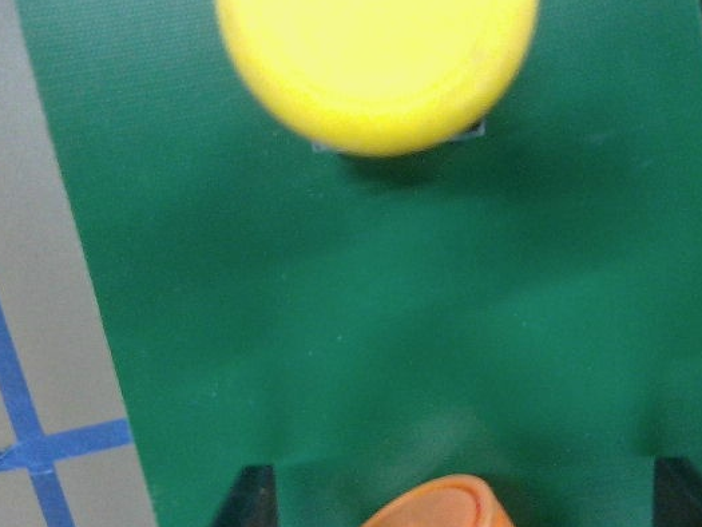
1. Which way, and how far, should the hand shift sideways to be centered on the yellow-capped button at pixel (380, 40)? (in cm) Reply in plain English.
Should be 1.7 centimeters to the left.
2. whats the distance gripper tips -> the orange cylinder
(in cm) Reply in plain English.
Roughly 2.8 centimeters.
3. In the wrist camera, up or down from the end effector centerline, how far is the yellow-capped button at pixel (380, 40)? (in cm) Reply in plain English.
Move 9.6 centimeters up.
